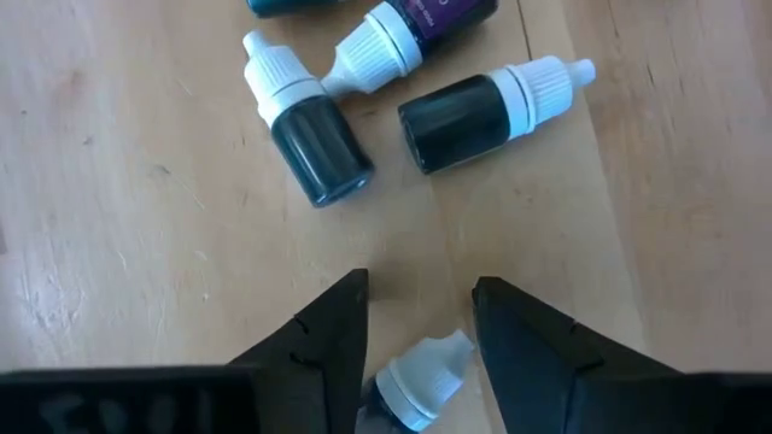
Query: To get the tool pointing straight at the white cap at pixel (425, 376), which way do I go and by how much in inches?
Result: left 0.0 in, then down 0.7 in
